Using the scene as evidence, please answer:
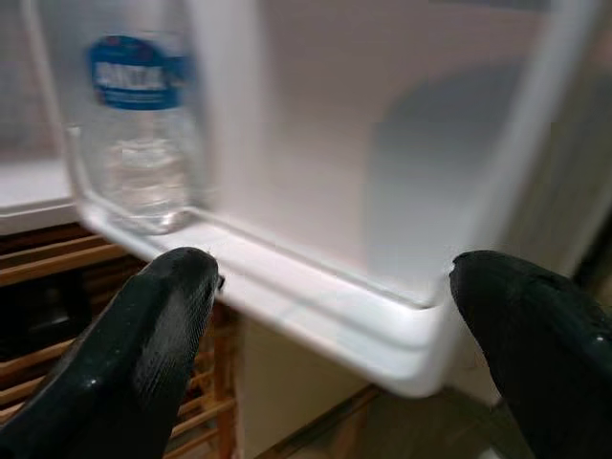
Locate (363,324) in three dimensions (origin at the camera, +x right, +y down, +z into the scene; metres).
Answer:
(0.036, 0.059, 0.234)

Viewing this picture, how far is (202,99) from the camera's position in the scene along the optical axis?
11.04 inches

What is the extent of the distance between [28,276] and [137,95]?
0.217 m

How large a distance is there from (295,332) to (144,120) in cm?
18.3

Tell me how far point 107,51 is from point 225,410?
61.7 cm

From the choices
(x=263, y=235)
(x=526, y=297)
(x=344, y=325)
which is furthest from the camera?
(x=263, y=235)

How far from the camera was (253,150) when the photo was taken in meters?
0.291

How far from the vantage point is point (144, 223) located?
29.6cm

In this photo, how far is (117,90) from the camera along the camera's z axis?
25.6cm

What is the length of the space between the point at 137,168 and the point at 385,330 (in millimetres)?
220

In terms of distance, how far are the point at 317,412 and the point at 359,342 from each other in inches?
27.54

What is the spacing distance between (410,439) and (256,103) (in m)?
0.884

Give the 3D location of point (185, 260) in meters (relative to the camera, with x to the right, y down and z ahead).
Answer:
(-0.027, 0.008, 0.087)

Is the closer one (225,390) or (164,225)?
(164,225)

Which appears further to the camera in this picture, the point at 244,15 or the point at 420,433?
the point at 420,433

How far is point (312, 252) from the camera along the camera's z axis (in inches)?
11.40

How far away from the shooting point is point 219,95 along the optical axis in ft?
0.914

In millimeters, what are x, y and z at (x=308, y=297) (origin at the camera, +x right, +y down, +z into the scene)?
(2, 46, 252)

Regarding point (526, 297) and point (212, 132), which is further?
point (212, 132)

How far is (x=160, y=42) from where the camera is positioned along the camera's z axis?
0.261 metres

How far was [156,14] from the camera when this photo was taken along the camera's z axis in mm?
257

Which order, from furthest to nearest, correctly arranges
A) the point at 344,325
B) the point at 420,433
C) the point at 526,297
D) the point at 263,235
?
the point at 420,433 > the point at 263,235 > the point at 344,325 > the point at 526,297

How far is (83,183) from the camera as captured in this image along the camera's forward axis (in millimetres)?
330
